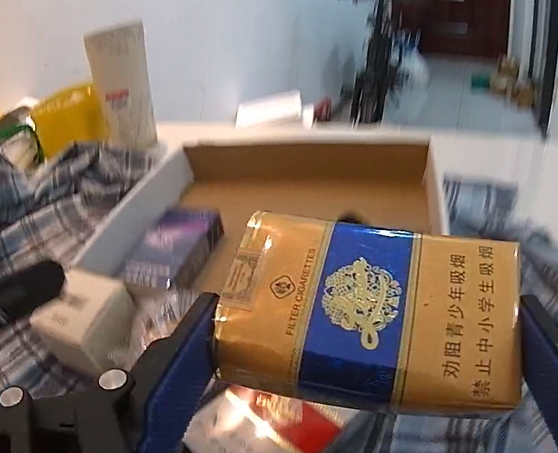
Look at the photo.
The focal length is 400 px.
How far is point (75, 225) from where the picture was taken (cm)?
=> 37.9
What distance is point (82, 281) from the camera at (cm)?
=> 23.2
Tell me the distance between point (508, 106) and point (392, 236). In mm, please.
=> 2967
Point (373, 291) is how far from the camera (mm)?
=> 106
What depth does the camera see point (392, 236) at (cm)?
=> 11.5
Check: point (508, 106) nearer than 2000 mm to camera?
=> Nope
